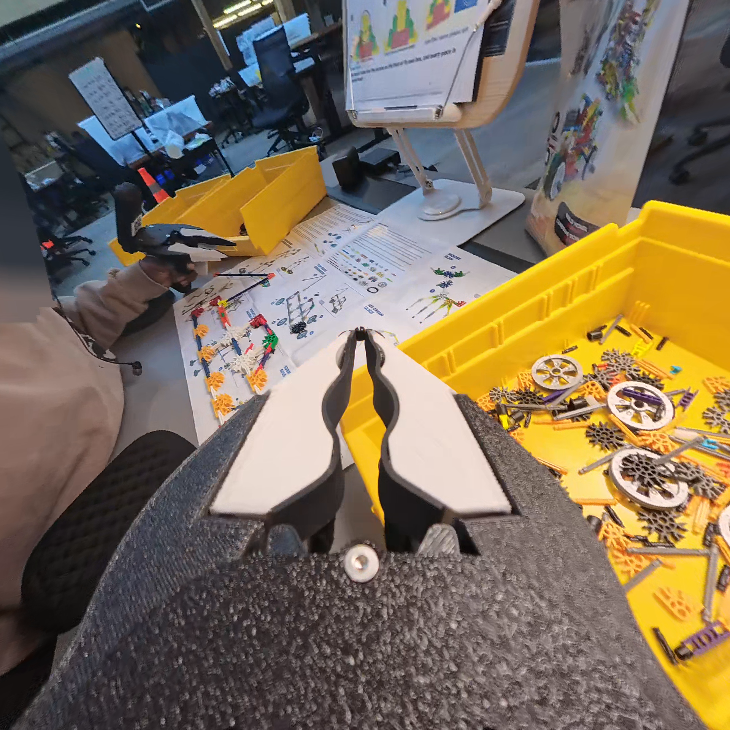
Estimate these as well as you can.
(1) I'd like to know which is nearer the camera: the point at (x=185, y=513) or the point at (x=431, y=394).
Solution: point at (x=185, y=513)
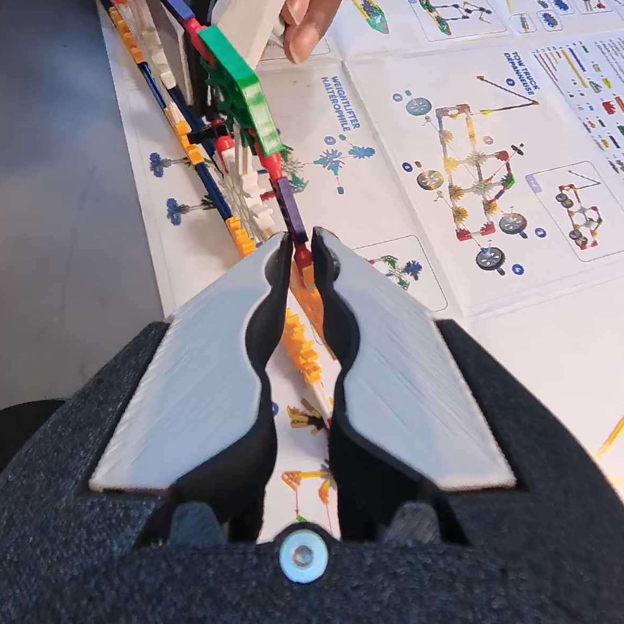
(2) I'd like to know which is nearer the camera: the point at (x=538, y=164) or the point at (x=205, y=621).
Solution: point at (x=205, y=621)
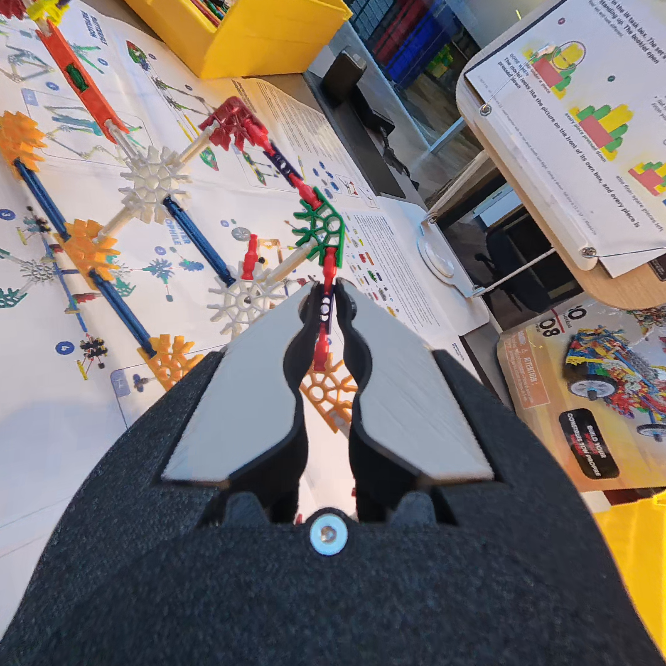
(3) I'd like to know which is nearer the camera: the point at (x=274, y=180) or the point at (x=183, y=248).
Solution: point at (x=183, y=248)
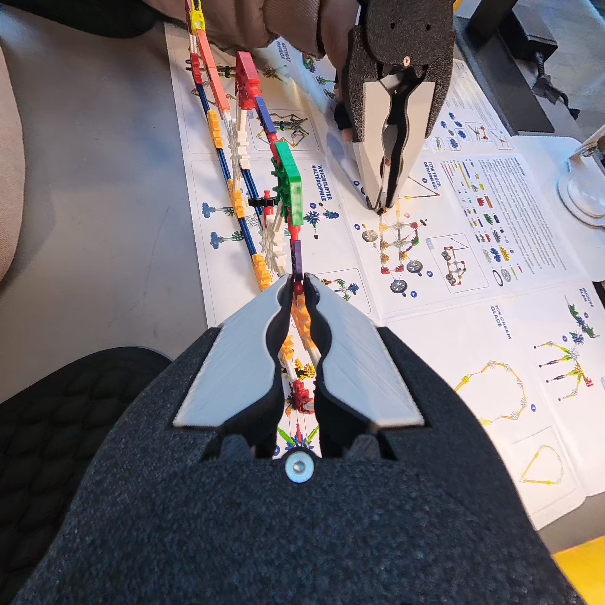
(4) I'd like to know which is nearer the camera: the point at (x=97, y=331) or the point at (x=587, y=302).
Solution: point at (x=97, y=331)
